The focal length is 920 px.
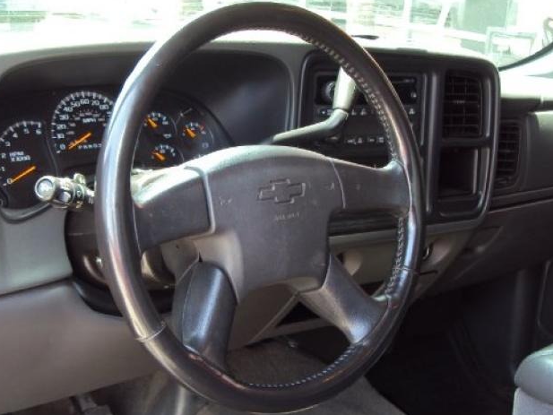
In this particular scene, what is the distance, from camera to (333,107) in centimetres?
176

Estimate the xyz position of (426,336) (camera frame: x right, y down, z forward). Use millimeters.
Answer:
(450, 388, 2782)

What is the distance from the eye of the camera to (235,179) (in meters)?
1.26

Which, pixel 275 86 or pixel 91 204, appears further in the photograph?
pixel 275 86

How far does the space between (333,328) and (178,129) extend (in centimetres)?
88

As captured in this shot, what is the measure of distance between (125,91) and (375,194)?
465mm

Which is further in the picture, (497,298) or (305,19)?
(497,298)

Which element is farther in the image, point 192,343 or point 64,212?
point 64,212

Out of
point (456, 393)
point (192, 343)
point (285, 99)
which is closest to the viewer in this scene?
point (192, 343)

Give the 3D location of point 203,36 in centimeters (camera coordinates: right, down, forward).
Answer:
(-10, -23, 124)

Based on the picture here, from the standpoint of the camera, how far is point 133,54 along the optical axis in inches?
62.6

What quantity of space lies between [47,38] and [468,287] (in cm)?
172

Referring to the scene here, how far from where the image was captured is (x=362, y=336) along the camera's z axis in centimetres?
140

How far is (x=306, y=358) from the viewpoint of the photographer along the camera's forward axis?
2607 mm

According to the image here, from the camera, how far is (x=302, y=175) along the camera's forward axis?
4.37 ft

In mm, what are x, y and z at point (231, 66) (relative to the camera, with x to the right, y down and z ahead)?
(-88, -275, 1819)

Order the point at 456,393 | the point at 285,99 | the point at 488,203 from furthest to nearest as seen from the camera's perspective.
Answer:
the point at 456,393, the point at 488,203, the point at 285,99

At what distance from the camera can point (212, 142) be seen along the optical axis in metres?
1.85

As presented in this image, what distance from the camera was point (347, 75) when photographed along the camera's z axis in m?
1.56

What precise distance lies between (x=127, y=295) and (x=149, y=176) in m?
0.21

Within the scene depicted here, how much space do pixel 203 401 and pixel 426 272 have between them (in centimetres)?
100

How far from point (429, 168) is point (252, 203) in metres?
0.85

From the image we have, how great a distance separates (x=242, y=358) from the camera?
99.2 inches
